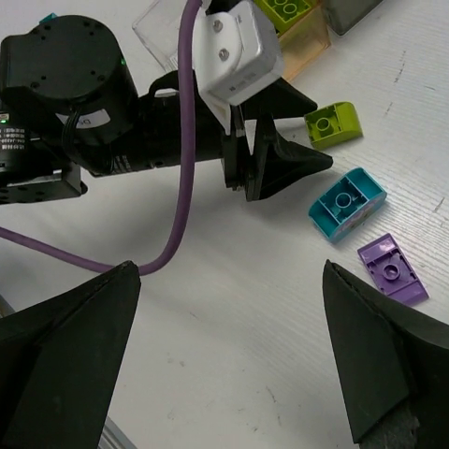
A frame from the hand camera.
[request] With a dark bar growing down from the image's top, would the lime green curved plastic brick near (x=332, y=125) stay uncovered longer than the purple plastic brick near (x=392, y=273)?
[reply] no
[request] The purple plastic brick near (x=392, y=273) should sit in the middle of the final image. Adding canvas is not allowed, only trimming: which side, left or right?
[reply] left
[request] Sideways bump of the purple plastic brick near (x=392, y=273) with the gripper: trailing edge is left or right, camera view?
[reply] left
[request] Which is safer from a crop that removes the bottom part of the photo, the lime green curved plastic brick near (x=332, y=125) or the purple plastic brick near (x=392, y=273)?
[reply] the lime green curved plastic brick
